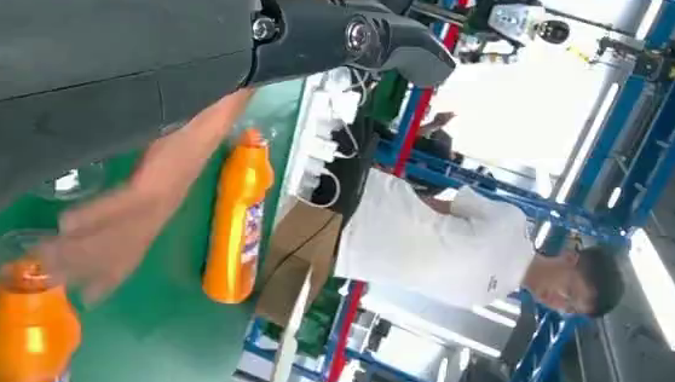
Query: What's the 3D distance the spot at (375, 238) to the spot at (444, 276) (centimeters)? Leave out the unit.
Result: 24.0
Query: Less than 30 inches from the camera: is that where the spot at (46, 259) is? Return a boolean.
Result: true
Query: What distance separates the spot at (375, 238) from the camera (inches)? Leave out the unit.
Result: 60.9
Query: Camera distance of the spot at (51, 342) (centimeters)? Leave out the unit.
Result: 38.9
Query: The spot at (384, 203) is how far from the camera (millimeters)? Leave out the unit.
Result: 1548
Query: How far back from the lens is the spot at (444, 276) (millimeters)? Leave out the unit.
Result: 1569
